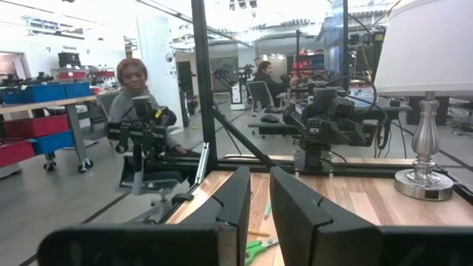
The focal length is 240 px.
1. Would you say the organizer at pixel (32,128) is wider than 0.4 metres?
No.
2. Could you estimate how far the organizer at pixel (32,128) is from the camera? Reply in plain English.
Around 2.70 metres.
